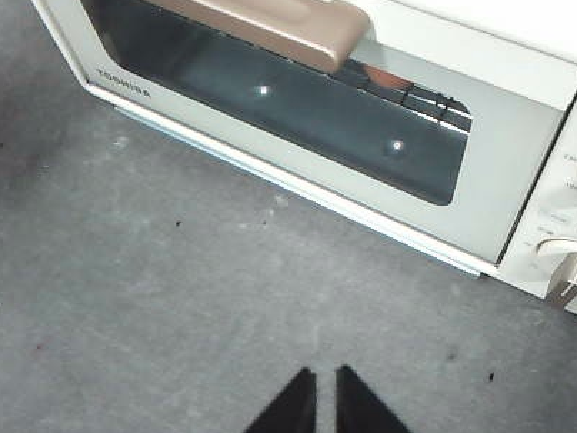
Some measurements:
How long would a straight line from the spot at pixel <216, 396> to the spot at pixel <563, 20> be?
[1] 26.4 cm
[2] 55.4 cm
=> 1
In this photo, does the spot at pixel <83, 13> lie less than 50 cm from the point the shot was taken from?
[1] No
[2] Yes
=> 2
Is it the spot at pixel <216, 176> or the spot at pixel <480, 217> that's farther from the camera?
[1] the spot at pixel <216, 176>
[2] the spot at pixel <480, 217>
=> 1
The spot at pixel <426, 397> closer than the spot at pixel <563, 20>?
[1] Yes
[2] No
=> 2
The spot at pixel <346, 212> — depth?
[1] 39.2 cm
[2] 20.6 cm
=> 1
